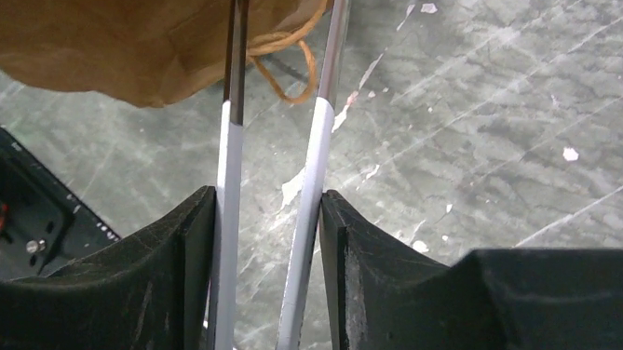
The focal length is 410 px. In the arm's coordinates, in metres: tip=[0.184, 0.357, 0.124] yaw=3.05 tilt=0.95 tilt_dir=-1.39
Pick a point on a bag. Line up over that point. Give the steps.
Bag: at (119, 35)
Going straight down, the gripper lands at: (339, 182)
Offset right in the picture ~ -0.138 m
Offset up in the picture ~ 0.096 m
Picture right, in the arm's axes = (cos(yaw), sin(yaw)) = (cos(3.05), sin(3.05)) = (-0.996, 0.091)
Picture up, in the arm's axes = (-sin(yaw), cos(yaw)) = (-0.091, -0.996)
Move = offset right * picture right + offset up * picture up = -0.138 * (-0.996, 0.091) + 0.096 * (-0.091, -0.996) = (0.129, -0.108) m
New position = tip + move = (0.184, 0.357) + (0.129, -0.108) = (0.313, 0.249) m
Length of the move = sqrt(0.129**2 + (-0.108)**2) = 0.168 m
Lined up before moving (within 0.02 m)? 0.168 >= 0.02, so no
